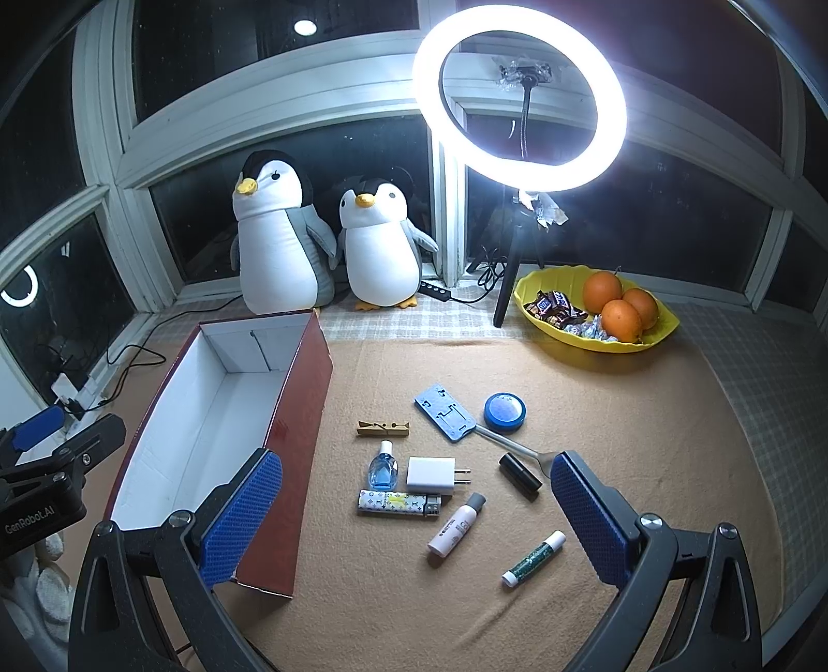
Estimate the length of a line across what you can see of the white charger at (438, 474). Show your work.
Real size ≈ 3.7 cm
Endpoints: (438, 494), (439, 457)
Apparent size = sqrt((439 - 438)^2 + (494 - 457)^2) = 37 px
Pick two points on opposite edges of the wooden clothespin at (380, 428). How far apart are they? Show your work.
Real size ≈ 6.0 cm
Endpoints: (356, 428), (409, 430)
Apparent size = sqrt((409 - 356)^2 + (430 - 428)^2) = 53 px
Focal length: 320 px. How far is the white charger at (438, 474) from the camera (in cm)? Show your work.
Distance from the camera = focal length * real size / apparent size = 320 * 3.7 / 37 = 32.0 cm
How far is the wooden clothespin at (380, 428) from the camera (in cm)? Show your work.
Distance from the camera = focal length * real size / apparent size = 320 * 6.0 / 53 = 36.2 cm
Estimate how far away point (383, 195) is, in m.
0.424
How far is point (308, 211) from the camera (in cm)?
46.2
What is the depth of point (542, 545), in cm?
24.3
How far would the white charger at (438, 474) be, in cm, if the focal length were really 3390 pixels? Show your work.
Distance from the camera = focal length * real size / apparent size = 3390 * 3.7 / 37 = 339.0 cm
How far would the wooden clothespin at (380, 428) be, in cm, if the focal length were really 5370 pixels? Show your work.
Distance from the camera = focal length * real size / apparent size = 5370 * 6.0 / 53 = 607.9 cm
